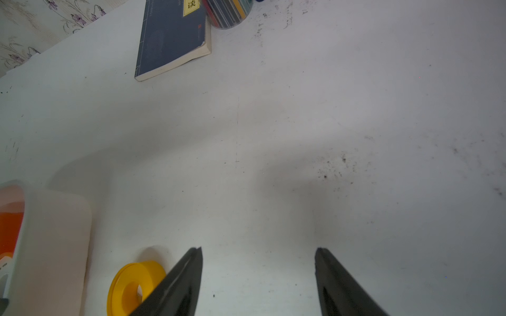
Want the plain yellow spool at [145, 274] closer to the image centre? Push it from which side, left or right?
left

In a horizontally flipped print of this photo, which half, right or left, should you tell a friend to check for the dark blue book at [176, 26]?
right

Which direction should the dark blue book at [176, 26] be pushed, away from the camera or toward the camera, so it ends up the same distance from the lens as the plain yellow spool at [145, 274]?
toward the camera

